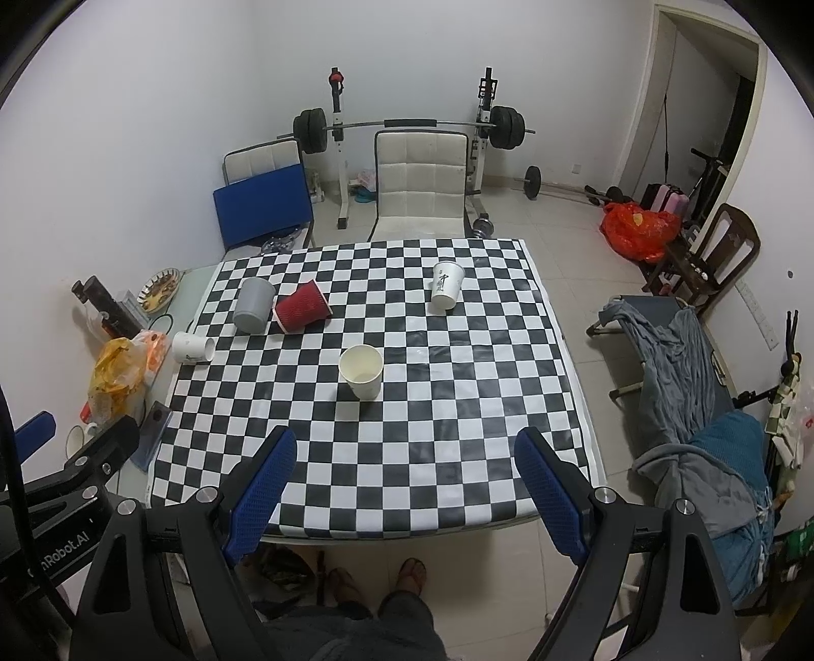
With respect to the orange bag near (637, 233), the white cup near (360, 363) is positioned to the left in the frame.
For the orange bag near (637, 233) to get to the blue cushion near (267, 203), it must be dragged across the image to the left.
If the red cup near (306, 306) were picked up and set down at the orange bag near (637, 233), it would have traveled across the image to the right.
